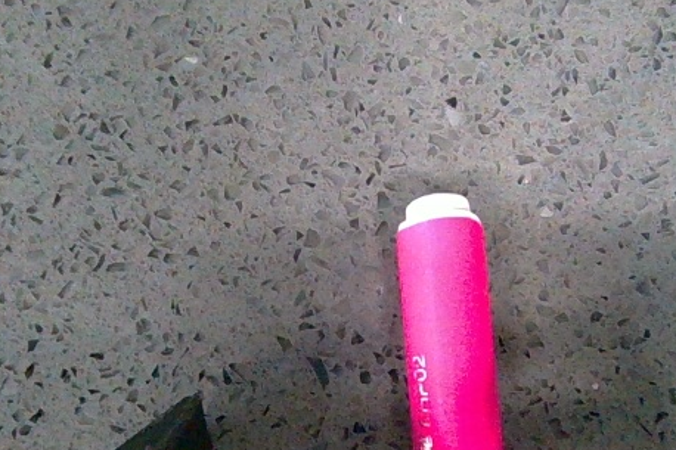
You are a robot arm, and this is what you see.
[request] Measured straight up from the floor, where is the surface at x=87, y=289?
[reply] 0.000 meters.
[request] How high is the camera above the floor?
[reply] 0.106 meters.
